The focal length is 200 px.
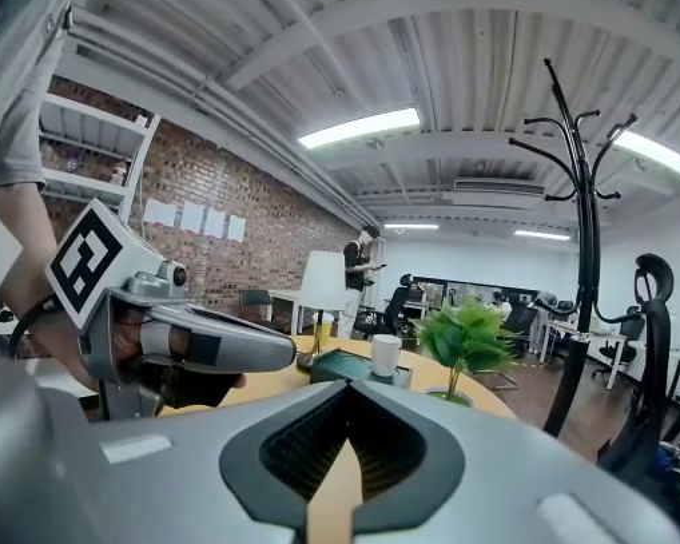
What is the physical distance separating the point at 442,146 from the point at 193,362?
9.325 feet

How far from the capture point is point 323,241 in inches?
161.07

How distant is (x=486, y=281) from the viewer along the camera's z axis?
435.2cm

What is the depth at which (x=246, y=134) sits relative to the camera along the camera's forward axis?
6.805 ft

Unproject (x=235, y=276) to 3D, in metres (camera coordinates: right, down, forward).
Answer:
(-1.329, 0.041, 2.475)

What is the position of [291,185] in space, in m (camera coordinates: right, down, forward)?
(-0.773, -1.392, 3.137)

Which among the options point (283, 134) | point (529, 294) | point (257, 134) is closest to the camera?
point (257, 134)

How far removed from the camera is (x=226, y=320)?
17.6 cm

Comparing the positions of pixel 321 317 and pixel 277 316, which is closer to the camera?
pixel 321 317

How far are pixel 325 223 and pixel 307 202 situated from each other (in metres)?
0.639

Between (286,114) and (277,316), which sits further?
(277,316)

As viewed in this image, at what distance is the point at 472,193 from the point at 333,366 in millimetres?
3446

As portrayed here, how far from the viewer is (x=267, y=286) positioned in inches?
116.11

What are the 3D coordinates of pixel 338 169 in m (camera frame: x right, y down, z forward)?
(-0.035, -1.841, 3.476)

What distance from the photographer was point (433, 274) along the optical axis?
5.052 m

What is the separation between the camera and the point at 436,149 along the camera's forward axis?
7.029ft

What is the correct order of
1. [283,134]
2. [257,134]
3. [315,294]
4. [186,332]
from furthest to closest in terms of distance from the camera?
[283,134]
[257,134]
[315,294]
[186,332]

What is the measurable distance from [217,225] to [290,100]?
1676 millimetres

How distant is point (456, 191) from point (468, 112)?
1.352m

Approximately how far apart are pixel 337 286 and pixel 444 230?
205.65 inches

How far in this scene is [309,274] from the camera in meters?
0.627

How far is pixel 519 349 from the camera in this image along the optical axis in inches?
69.00

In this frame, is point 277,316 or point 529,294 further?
point 529,294
